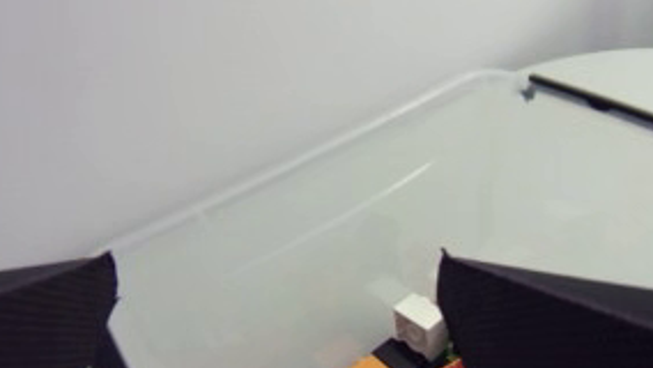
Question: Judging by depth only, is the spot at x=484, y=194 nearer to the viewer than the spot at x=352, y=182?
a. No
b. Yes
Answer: a. No

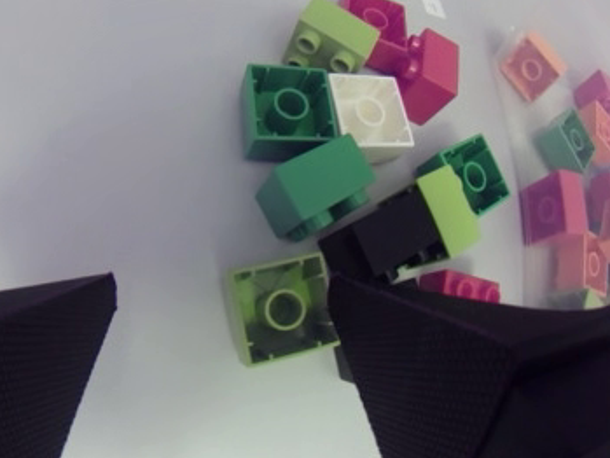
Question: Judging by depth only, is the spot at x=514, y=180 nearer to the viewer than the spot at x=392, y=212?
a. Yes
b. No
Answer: b. No

